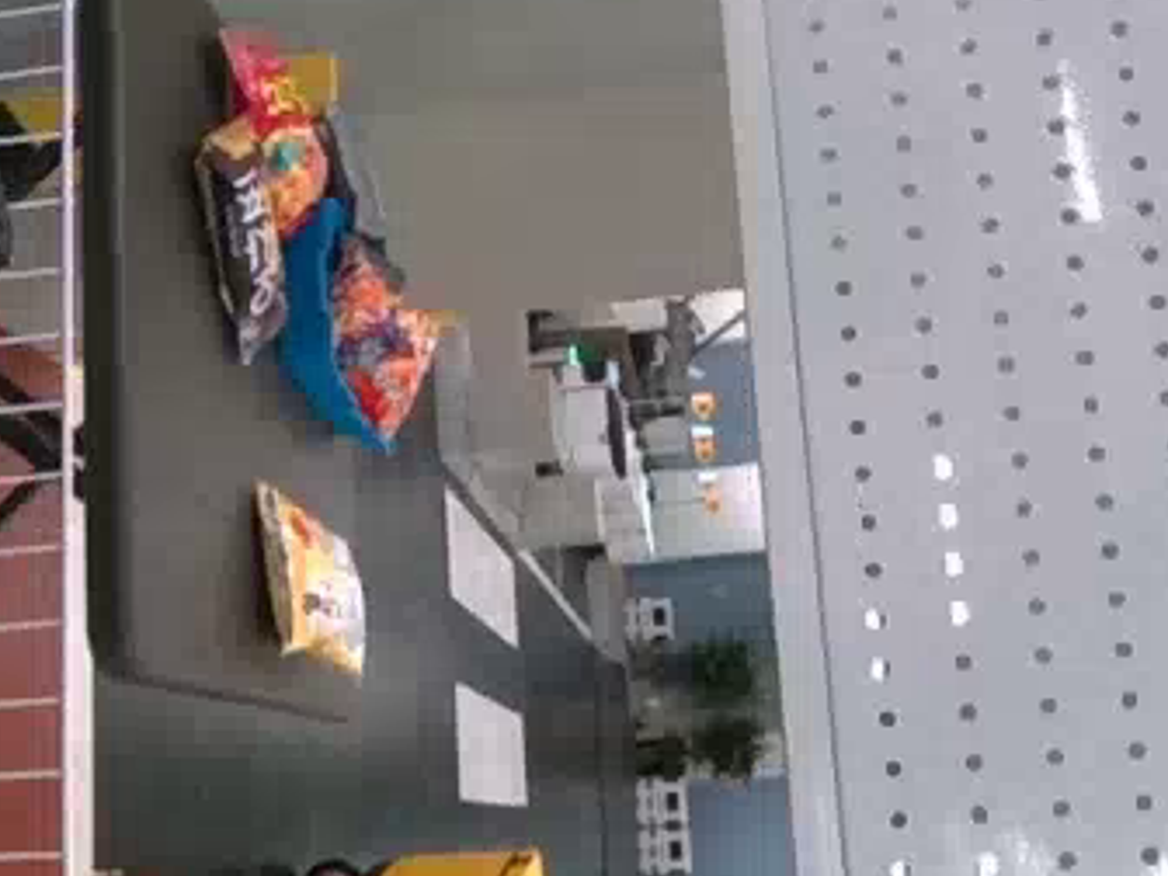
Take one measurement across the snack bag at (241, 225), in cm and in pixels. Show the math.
True size ≈ 23.1 cm
Opposite edges: (221, 127), (266, 342)
Size in the image = √((266 - 221)² + (342 - 127)²) = 220 px
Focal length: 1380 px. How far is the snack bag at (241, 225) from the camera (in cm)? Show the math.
Depth = focal length · true size / size in the image = 1380 · 23.1 / 220 = 144.9 cm
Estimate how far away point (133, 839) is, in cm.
284.5
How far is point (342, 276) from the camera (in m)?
1.66
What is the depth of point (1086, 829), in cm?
41.4
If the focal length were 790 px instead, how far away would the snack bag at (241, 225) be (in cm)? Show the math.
Depth = focal length · true size / size in the image = 790 · 23.1 / 220 = 83.0 cm
